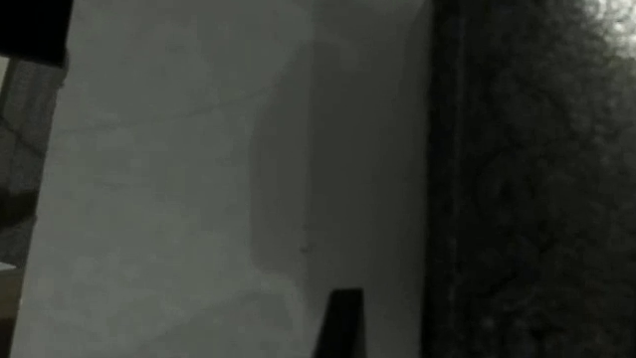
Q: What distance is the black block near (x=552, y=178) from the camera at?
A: 5.5 inches.
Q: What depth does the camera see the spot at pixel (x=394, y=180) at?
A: 6.9 inches.
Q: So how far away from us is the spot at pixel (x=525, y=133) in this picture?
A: 5.6 inches.
